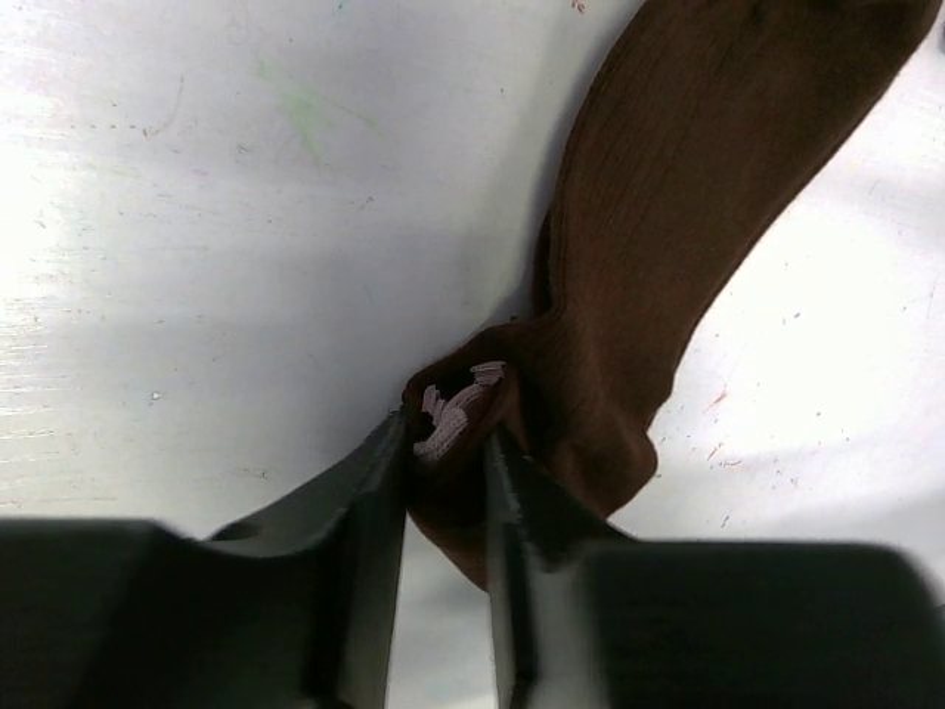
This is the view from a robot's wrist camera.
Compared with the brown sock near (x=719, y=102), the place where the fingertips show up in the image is lower.
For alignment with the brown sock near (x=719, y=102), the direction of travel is right.
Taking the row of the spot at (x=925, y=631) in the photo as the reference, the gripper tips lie above it.
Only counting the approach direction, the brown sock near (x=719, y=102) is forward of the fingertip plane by 6 cm.
